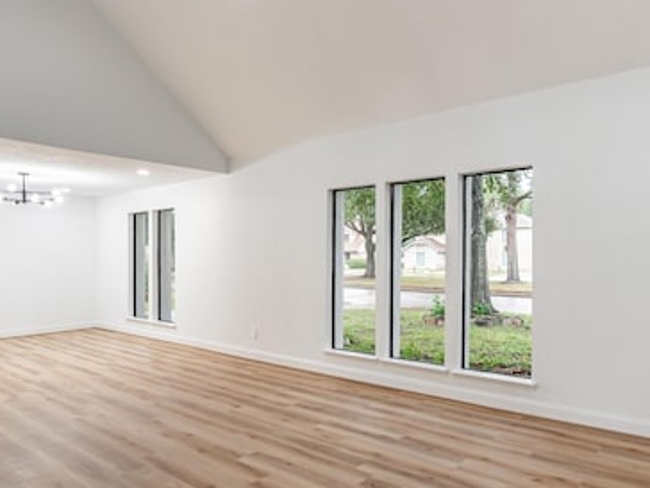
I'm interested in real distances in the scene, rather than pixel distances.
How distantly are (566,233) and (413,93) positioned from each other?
1799mm

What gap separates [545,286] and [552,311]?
200mm

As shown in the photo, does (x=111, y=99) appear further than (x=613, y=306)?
Yes

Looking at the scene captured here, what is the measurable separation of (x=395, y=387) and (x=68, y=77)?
4420mm

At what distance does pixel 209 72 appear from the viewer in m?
5.28

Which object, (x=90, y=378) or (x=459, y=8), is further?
(x=90, y=378)

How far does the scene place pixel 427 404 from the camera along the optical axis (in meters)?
4.04

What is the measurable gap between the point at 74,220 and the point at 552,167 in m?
8.14

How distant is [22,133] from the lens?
4.89 m

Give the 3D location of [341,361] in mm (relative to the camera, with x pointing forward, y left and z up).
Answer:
(5117, -213, -1241)

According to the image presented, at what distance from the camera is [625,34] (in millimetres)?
2982

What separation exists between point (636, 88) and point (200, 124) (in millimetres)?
4816

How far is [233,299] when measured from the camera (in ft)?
21.1

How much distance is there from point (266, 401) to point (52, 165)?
3.97 m

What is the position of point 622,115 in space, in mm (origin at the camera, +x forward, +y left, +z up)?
(3199, -2138, 923)

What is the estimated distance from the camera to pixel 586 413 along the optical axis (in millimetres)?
3335

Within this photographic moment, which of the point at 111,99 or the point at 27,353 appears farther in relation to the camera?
the point at 27,353

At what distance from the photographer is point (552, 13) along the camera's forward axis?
3.07 meters

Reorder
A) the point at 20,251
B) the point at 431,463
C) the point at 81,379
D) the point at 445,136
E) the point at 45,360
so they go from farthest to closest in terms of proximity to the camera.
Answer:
the point at 20,251 > the point at 45,360 > the point at 81,379 > the point at 445,136 > the point at 431,463

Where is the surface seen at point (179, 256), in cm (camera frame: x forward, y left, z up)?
(734, 202, -18)

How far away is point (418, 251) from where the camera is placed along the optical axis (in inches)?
185

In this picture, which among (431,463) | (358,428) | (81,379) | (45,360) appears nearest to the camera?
(431,463)

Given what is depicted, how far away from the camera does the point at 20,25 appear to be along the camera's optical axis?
16.2 ft
